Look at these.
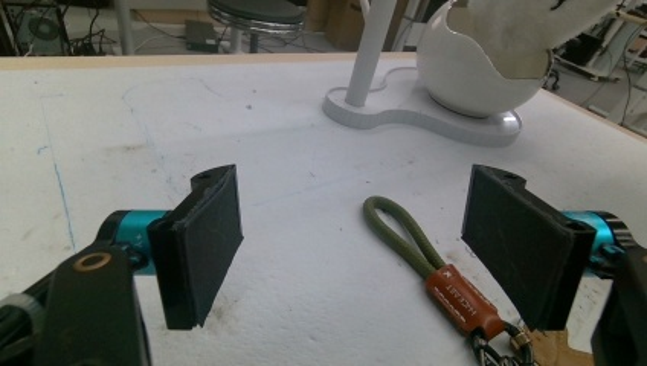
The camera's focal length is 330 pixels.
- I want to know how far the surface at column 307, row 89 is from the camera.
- around 35 centimetres
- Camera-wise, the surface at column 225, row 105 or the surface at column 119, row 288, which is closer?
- the surface at column 119, row 288
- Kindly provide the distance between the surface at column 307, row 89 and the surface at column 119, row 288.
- around 32 centimetres
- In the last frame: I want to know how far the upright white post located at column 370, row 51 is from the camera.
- around 29 centimetres
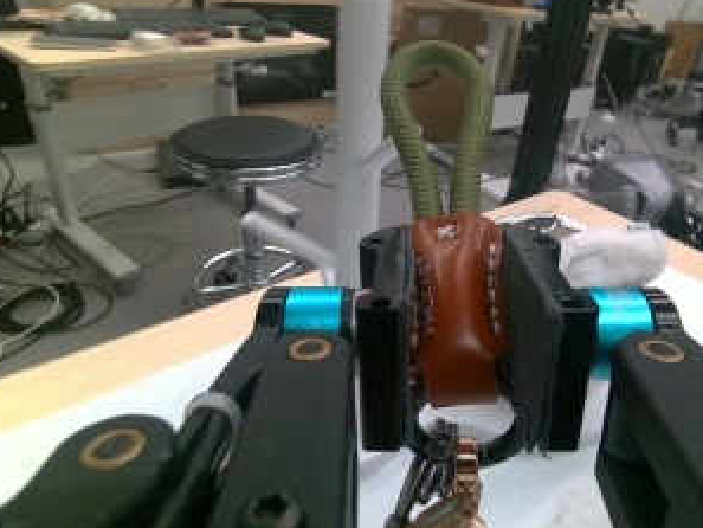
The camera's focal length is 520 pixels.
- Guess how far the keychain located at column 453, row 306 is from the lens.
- around 10 centimetres
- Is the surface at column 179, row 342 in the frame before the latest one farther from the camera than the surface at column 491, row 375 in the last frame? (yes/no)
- yes
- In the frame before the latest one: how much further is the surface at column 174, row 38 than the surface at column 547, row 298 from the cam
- around 192 centimetres
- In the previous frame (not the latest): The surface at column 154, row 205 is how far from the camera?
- around 19 centimetres
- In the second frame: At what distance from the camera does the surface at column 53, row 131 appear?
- around 153 centimetres
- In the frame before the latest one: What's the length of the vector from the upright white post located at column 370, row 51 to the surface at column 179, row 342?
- around 26 centimetres
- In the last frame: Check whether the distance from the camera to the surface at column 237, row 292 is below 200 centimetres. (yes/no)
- yes
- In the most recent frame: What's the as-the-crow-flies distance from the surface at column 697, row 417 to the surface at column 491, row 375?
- around 4 centimetres
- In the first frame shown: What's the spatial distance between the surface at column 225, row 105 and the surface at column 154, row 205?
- around 13 centimetres
